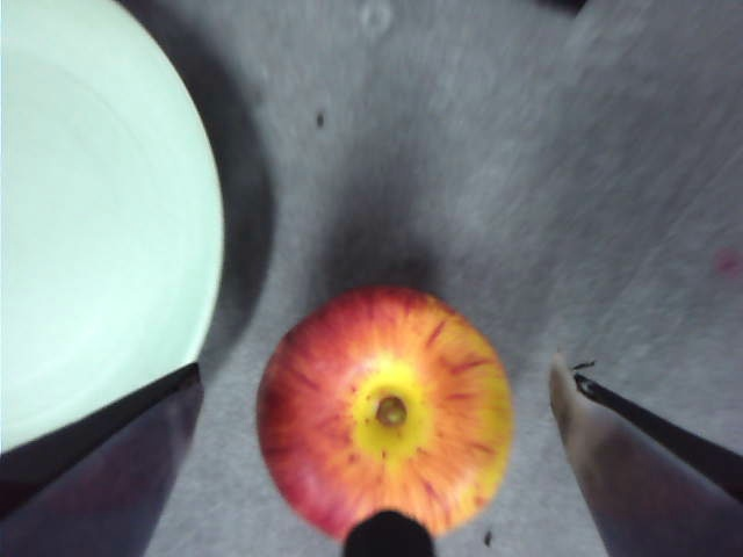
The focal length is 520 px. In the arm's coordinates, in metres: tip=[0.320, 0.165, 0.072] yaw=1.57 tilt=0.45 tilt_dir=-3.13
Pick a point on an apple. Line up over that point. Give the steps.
Apple: pixel (386, 412)
Spot straight below the gripper: (380, 377)
Error right in the image ≈ 0.001 m
Error up in the image ≈ -0.008 m
Image right, in the arm's axes = (cos(yaw), sin(yaw)) = (cos(1.57), sin(1.57)) = (0.001, 1.000)
Image up, in the arm's axes = (-sin(yaw), cos(yaw)) = (-1.000, 0.001)
Move = error right * image right + error up * image up = 0.001 * (0.001, 1.000) + (-0.008) * (-1.000, 0.001) = (0.008, 0.001) m
Goal = tip + move = (0.320, 0.165) + (0.008, 0.001) = (0.328, 0.166) m
Length of the move = sqrt(0.008^2 + 0.001^2) = 0.008 m
Lined up to begin with (within 0.02 m)? 0.008 < 0.02, so yes
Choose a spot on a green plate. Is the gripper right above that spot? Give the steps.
Green plate: pixel (112, 202)
Spot straight below the gripper: (380, 377)
Error right in the image ≈ -0.099 m
Error up in the image ≈ 0.057 m
Image right, in the arm's axes = (cos(yaw), sin(yaw)) = (cos(1.57), sin(1.57)) = (0.001, 1.000)
Image up, in the arm's axes = (-sin(yaw), cos(yaw)) = (-1.000, 0.001)
Move = error right * image right + error up * image up = -0.099 * (0.001, 1.000) + 0.057 * (-1.000, 0.001) = (-0.057, -0.099) m
Goal = tip + move = (0.320, 0.165) + (-0.057, -0.099) = (0.263, 0.066) m
Length of the move = sqrt((-0.057)^2 + (-0.099)^2) = 0.114 m
Lined up (within 0.02 m)? 0.114 >= 0.02, so no
